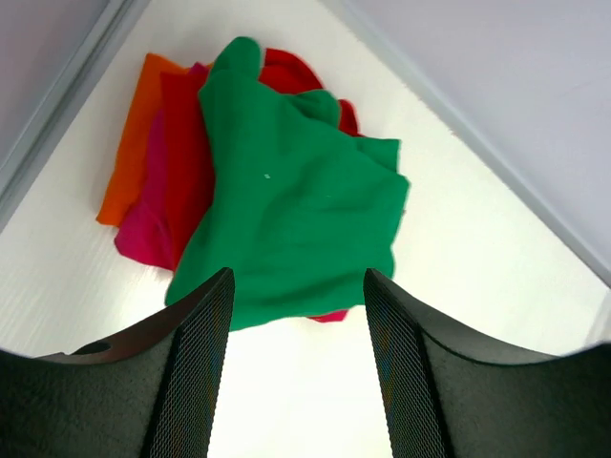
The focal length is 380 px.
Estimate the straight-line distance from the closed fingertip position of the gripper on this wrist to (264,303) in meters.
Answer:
0.167

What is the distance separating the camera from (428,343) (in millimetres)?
78

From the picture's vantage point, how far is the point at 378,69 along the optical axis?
459mm

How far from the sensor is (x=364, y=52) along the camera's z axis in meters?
0.450

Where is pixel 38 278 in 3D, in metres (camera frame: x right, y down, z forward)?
(-0.238, 0.042, 0.330)

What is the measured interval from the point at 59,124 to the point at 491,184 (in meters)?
0.550

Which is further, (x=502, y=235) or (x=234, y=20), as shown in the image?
(x=502, y=235)

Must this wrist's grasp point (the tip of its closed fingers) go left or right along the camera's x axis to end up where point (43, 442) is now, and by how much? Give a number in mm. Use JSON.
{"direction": "left", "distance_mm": 29}

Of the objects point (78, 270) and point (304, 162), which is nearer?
point (304, 162)

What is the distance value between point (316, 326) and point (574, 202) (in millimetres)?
439

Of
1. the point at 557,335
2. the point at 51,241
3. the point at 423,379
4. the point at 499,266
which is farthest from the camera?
the point at 557,335

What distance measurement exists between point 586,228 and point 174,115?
0.659 m

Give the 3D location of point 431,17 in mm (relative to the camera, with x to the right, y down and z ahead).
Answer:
(129, -220, 382)

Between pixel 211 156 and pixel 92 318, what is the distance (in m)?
0.204

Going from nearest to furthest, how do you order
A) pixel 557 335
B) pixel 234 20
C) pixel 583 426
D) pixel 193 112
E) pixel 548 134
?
pixel 583 426, pixel 193 112, pixel 234 20, pixel 548 134, pixel 557 335

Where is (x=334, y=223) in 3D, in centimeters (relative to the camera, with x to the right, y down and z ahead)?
(2.4, -0.6, 31.7)

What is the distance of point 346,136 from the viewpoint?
0.317 m

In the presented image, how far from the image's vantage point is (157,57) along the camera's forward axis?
0.963 ft

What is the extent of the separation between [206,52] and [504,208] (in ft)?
1.581

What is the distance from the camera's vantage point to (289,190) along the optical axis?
29.7 cm

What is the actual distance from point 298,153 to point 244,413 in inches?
12.33

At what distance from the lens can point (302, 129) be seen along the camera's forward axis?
29.5cm

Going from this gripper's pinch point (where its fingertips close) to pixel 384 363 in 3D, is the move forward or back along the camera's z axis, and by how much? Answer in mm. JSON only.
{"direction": "back", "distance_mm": 31}

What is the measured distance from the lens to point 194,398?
0.094 m

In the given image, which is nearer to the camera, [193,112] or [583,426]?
[583,426]

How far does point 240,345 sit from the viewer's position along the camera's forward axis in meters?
0.420

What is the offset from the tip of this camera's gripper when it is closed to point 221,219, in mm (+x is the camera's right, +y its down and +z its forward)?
(-57, -26, 120)
